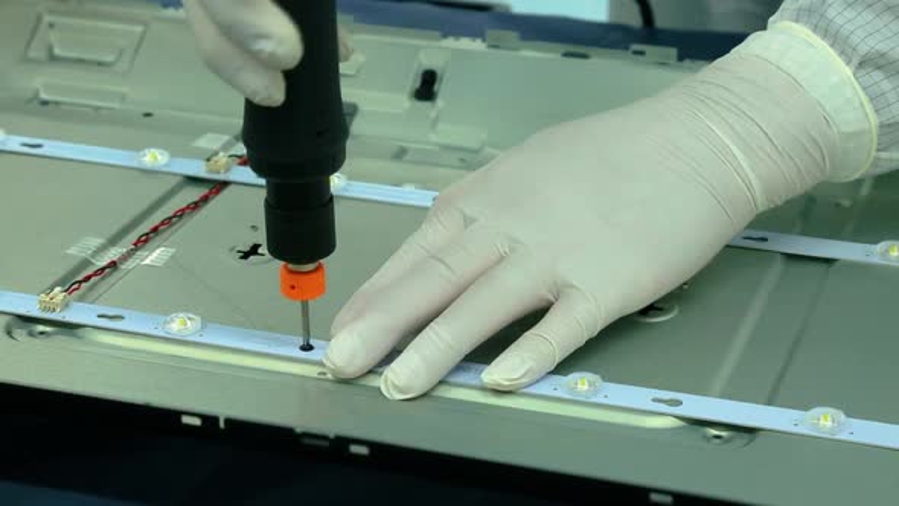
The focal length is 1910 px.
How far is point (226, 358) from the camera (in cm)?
69.0
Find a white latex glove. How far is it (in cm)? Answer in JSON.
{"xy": [596, 221], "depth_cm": 71.7}
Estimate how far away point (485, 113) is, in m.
0.881
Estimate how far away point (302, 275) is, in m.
0.646
